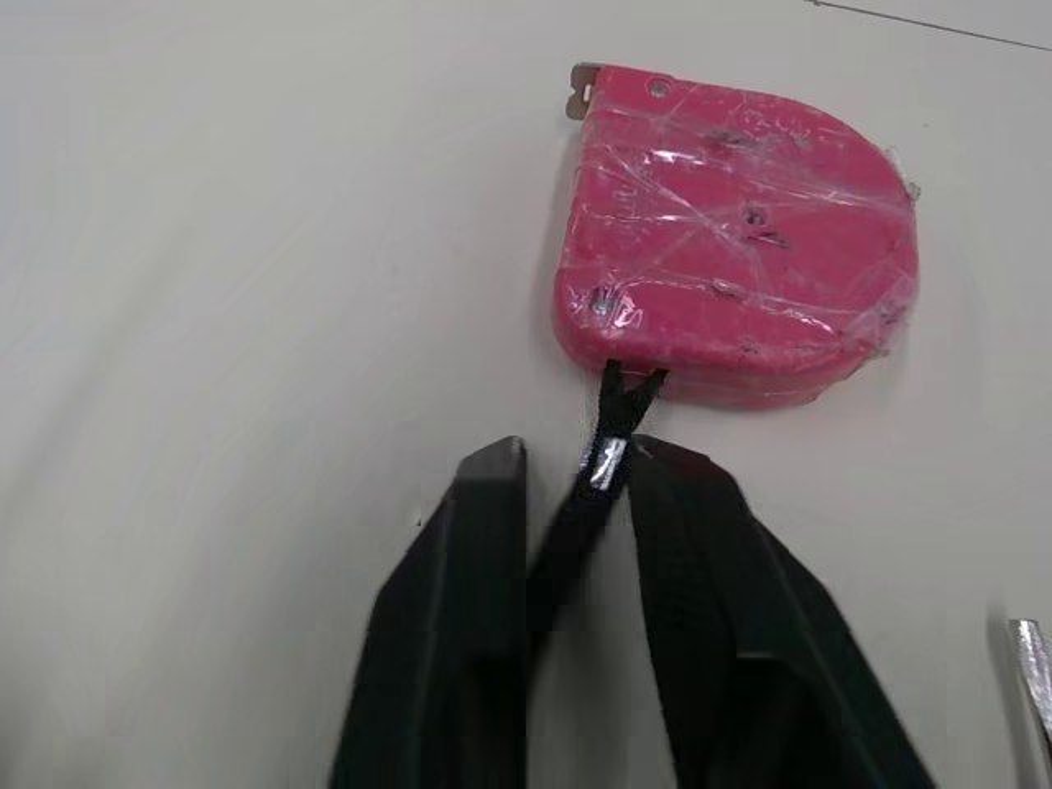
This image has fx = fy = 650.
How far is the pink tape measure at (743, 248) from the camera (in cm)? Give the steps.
Physical size ≈ 5.8 cm
Edge pixels: (569, 219), (916, 277)
Apparent size = √((916 - 569)² + (277 - 219)²) = 352 px
Depth = focal length · physical size / apparent size = 650 · 5.8 / 352 = 10.7 cm
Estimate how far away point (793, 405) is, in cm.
11.3
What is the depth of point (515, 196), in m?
0.135
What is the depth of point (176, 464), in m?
0.107
